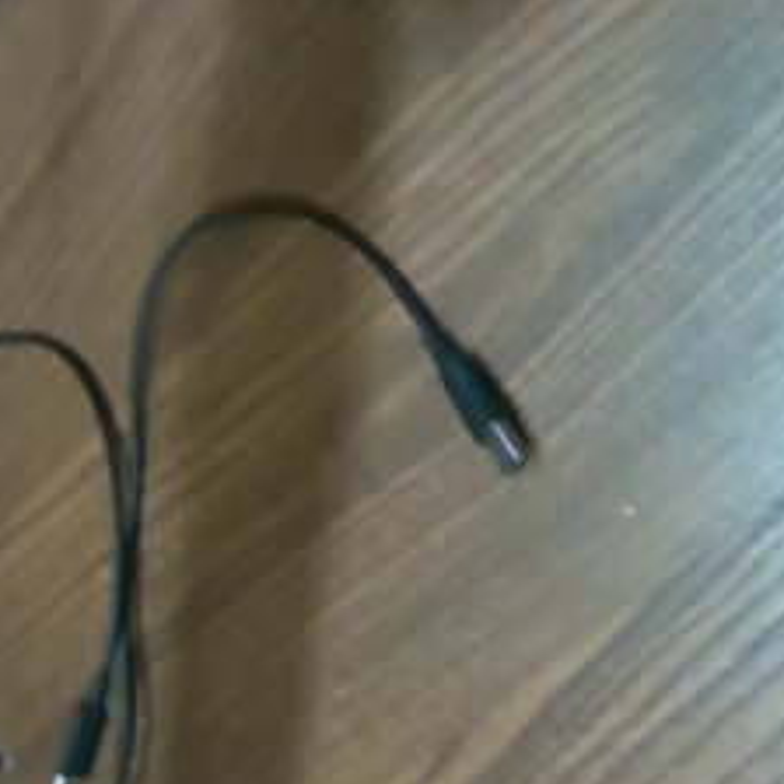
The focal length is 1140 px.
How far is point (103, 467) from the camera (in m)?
0.407
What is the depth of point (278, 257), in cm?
37.4
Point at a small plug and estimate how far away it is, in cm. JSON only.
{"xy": [477, 397], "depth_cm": 33.3}
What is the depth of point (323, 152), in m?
0.367
